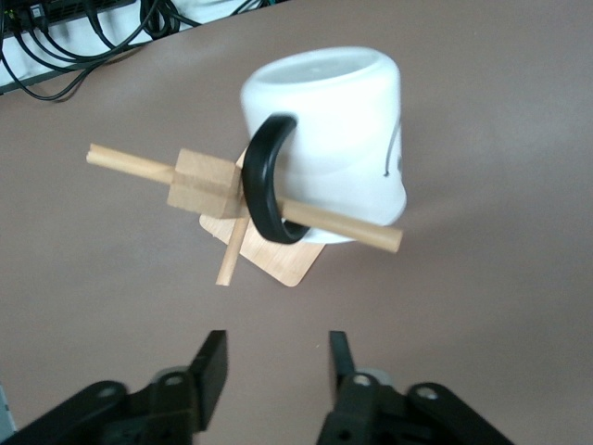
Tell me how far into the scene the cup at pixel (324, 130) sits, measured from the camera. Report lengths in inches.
About 6.7 inches

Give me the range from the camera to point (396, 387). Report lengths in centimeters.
About 49.4 centimeters

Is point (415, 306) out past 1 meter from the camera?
Nope

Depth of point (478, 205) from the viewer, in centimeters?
About 48.3 centimeters

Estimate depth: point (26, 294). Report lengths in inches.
About 20.1 inches

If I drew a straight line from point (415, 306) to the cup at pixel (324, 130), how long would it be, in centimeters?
About 38.5 centimeters

